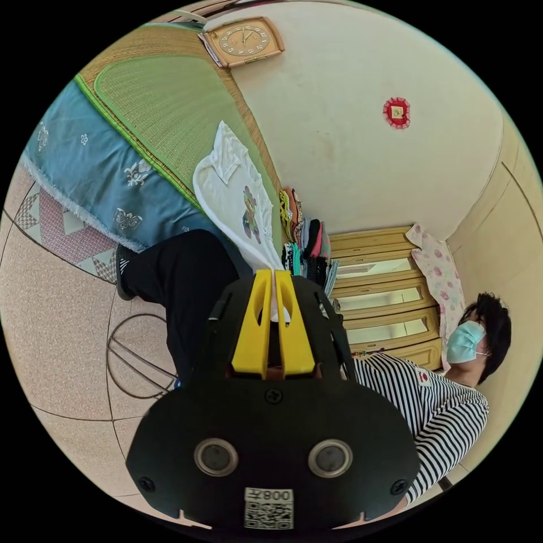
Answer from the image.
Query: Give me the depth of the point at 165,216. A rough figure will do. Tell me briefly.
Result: Approximately 32 cm.
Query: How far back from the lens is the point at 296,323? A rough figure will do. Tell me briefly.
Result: Maybe 8 cm.
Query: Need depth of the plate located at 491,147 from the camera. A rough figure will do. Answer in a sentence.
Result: I don't see a plate.
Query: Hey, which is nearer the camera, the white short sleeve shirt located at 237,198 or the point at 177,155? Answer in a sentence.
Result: The point at 177,155 is in front.
